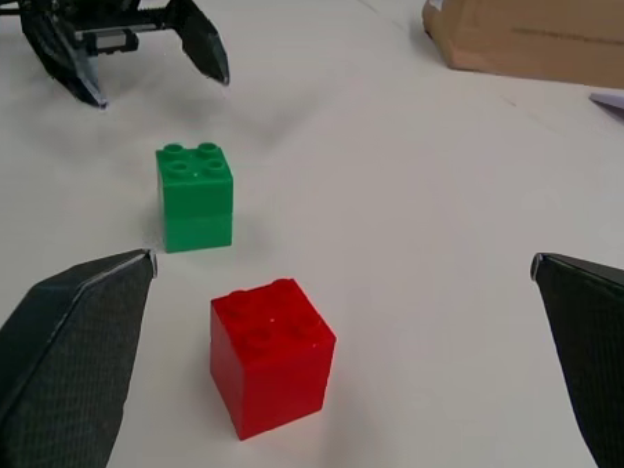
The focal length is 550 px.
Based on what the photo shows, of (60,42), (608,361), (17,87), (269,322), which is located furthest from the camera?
(17,87)

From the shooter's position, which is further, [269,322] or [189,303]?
[189,303]

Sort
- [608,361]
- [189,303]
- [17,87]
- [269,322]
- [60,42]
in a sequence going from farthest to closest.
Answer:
[17,87], [60,42], [189,303], [269,322], [608,361]

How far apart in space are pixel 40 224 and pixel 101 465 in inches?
8.38

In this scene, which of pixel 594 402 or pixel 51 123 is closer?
pixel 594 402

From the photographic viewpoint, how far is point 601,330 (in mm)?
79

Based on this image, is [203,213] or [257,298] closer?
[257,298]

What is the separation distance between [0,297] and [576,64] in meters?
0.511

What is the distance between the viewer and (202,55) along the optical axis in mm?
346

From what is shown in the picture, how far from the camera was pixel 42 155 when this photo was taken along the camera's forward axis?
30.3cm

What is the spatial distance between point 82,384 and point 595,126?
0.464 metres

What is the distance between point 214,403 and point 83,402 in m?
0.127

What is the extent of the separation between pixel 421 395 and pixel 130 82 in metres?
0.306

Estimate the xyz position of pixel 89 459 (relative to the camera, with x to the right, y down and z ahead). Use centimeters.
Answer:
(-2.9, 3.0, 7.1)

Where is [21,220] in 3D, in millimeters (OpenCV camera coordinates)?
(-139, -7, 260)

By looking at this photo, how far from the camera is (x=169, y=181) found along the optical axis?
0.236 m

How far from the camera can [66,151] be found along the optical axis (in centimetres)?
31.0

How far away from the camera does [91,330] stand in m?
0.074

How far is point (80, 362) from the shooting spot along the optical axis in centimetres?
7.0

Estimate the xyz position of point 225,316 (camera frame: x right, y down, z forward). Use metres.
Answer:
(-0.028, 0.027, 0.177)

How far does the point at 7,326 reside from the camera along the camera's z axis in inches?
2.64

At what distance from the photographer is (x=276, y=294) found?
0.610 ft

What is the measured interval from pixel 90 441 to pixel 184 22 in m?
0.323
